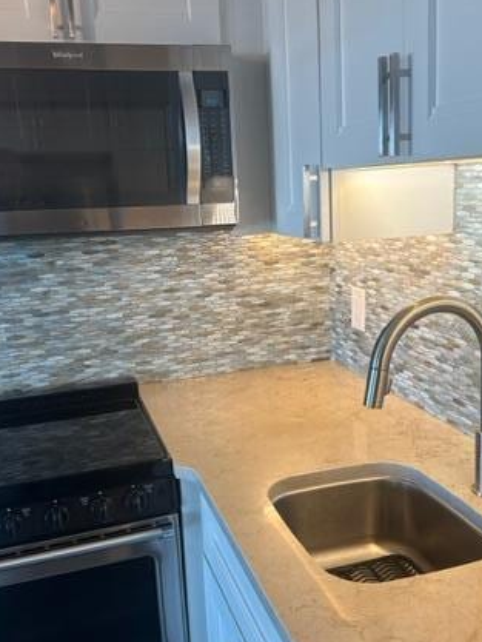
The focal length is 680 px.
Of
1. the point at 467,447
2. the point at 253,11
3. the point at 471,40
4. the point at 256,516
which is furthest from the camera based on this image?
the point at 253,11

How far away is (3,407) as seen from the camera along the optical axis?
2.07 m

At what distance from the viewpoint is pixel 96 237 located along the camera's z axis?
6.87 ft

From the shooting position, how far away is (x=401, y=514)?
148cm

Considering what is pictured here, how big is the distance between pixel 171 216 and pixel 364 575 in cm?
100

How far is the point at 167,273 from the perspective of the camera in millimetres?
2178

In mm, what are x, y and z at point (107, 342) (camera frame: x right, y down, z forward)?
(-425, 69, 2173)

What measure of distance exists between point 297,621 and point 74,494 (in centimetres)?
78

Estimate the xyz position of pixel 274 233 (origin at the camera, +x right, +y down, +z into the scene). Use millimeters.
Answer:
(101, -259, 2012)

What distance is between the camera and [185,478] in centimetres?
160

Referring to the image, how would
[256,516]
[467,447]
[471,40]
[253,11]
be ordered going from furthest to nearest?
[253,11] > [467,447] > [256,516] > [471,40]

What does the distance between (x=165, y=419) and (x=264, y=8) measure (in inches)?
45.6

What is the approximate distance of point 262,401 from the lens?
1991 mm

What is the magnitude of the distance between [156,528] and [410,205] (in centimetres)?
98

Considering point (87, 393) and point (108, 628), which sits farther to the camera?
point (87, 393)

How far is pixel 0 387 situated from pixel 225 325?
28.7 inches

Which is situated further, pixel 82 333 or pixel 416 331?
pixel 82 333

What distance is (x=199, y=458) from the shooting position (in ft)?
5.26

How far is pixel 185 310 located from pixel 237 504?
38.3 inches

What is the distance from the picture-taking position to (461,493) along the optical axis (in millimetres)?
1312

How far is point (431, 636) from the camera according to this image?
92 centimetres

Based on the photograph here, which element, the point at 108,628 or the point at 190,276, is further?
the point at 190,276

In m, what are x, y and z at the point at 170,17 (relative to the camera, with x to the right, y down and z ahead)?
(-0.18, -0.79, 1.80)
